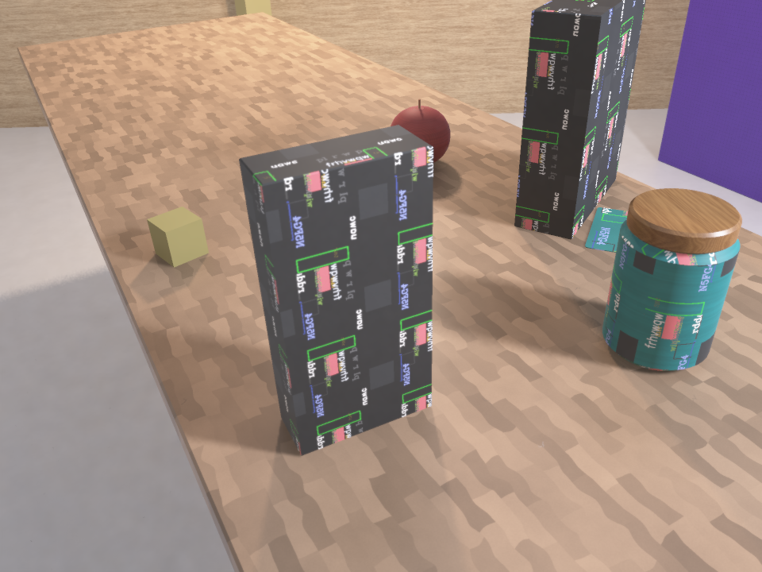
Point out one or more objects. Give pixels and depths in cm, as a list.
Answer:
- block (178,236): 60.4 cm
- box (345,279): 36.4 cm

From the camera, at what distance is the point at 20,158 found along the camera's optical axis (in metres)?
2.614

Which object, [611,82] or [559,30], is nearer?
[559,30]

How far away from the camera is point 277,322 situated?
0.369 meters

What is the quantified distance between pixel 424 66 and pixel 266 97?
1849 mm

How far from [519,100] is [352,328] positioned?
2624 millimetres

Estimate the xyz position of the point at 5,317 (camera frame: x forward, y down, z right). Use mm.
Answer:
(1701, 80, -955)

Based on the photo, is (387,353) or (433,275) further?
(433,275)

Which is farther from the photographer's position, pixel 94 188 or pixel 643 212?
pixel 94 188

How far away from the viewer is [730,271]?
430 mm

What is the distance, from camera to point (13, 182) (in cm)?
242.0

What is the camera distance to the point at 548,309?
0.537 metres

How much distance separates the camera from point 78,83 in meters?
1.132

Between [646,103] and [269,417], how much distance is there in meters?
2.776

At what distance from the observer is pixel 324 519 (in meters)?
0.376

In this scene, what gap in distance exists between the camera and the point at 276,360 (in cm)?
40.3

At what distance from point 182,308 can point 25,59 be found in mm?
1005

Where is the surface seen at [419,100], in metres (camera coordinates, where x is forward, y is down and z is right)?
(0.753, -0.209, 0.043)
